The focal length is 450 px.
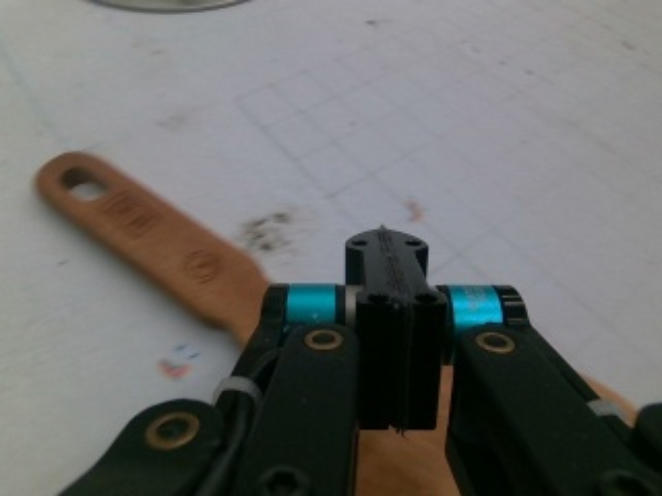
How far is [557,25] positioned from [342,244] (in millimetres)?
209

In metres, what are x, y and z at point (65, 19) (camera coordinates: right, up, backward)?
(-0.138, 0.119, -0.235)

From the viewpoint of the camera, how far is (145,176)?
172 millimetres

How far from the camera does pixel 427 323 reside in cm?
7.1

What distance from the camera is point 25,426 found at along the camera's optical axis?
0.118 meters

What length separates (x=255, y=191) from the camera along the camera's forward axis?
0.171 metres

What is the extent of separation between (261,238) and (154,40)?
0.460 ft

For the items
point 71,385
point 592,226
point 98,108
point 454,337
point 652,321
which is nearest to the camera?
point 454,337

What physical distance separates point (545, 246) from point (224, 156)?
12.8cm

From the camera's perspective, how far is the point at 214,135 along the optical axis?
0.188 meters

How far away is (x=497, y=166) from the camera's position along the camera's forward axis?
0.610 feet

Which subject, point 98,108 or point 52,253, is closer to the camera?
point 52,253

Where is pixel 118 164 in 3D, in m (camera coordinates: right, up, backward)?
(-0.082, 0.033, -0.176)

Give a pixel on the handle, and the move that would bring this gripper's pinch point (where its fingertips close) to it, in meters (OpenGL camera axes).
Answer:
[149,240], offset (-0.070, 0.010, -0.032)

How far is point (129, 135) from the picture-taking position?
0.609 feet

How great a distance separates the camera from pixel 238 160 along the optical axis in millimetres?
180

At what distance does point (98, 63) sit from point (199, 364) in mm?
164
